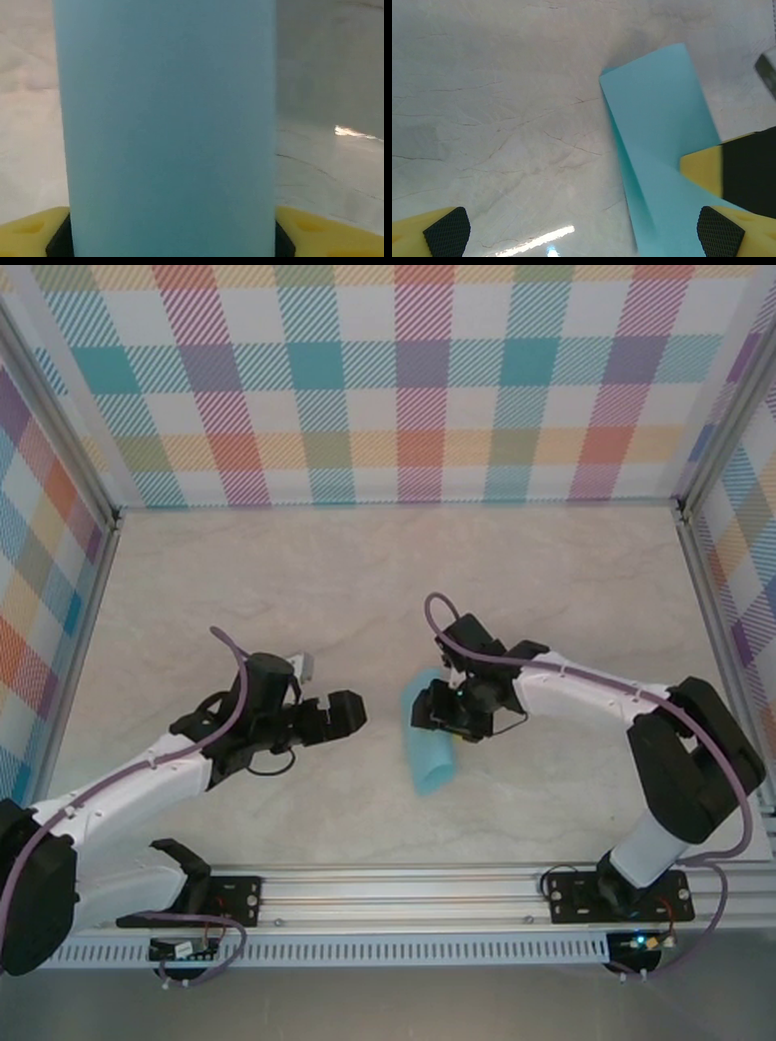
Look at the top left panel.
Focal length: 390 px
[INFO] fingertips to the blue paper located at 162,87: 1.6 inches
